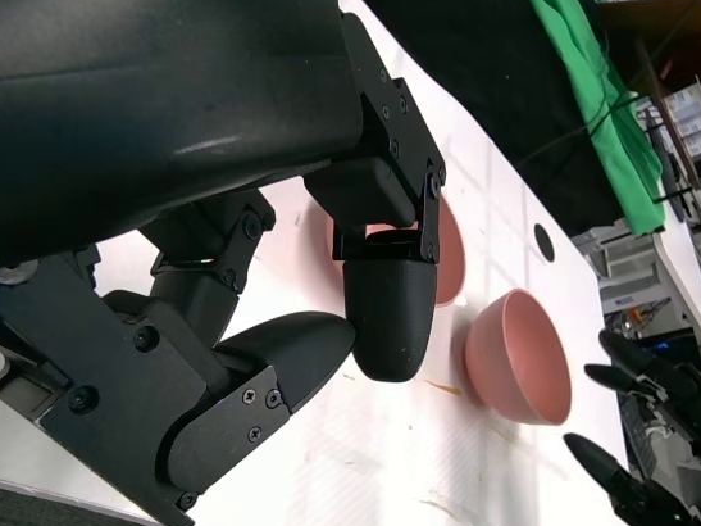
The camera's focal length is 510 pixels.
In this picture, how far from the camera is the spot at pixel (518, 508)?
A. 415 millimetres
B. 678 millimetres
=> A
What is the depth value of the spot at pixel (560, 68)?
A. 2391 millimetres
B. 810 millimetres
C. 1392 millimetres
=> B
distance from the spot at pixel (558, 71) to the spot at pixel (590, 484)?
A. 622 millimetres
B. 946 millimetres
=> A
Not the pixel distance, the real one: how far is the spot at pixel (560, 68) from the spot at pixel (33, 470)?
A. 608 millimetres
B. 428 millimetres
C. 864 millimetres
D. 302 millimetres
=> C
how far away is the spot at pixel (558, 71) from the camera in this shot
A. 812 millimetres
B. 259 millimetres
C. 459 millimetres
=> A
